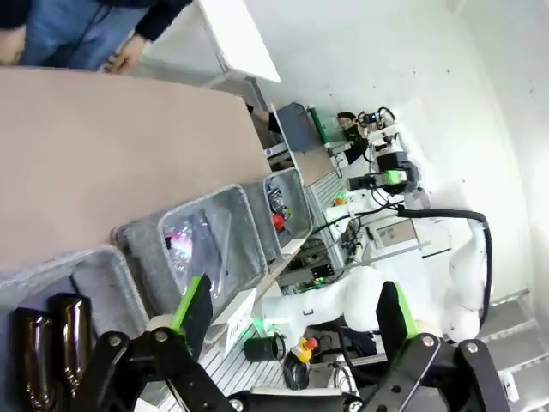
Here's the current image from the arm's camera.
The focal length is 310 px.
i need the depth for the spot at (398, 366)
[mm] Return JSON. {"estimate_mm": 82}
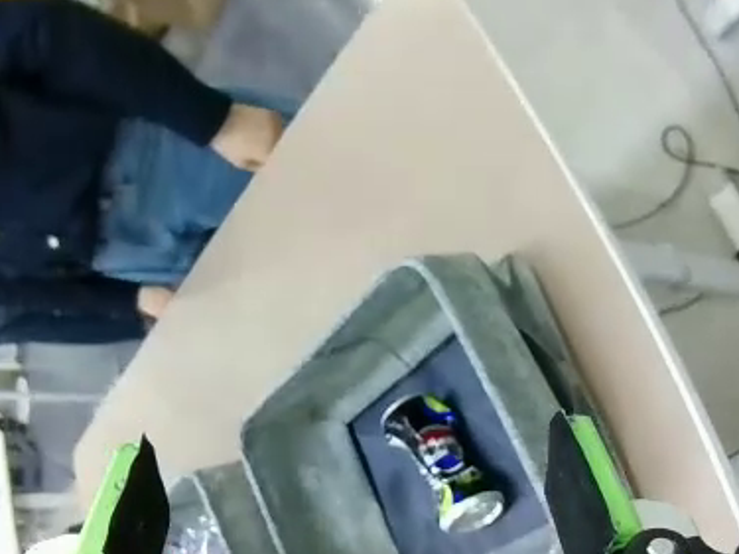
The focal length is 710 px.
i need the depth for the spot at (335, 229)
[mm] Return JSON. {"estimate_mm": 710}
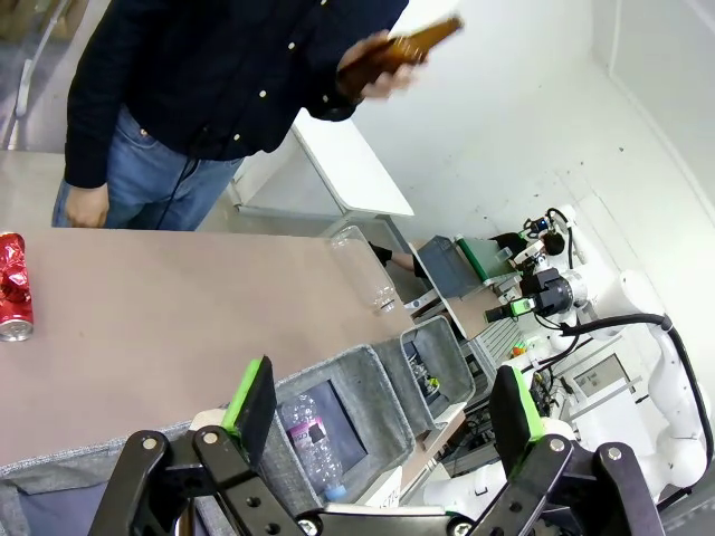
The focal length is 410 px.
i need the depth for the spot at (312, 474)
[mm] Return JSON. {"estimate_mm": 580}
